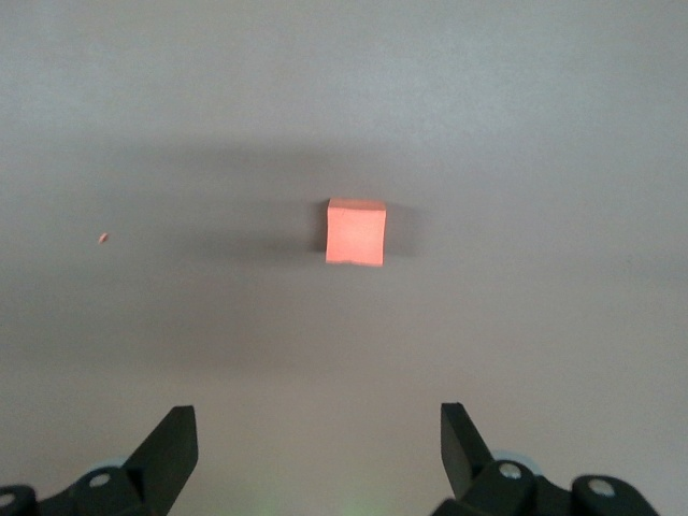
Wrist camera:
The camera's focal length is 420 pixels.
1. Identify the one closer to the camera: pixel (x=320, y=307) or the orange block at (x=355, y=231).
The orange block at (x=355, y=231)
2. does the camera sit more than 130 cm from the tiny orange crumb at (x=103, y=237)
Nope
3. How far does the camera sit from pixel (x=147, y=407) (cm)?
60.4 cm
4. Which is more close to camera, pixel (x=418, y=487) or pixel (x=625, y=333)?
Pixel (x=625, y=333)
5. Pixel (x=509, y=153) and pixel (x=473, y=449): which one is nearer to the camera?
Pixel (x=473, y=449)
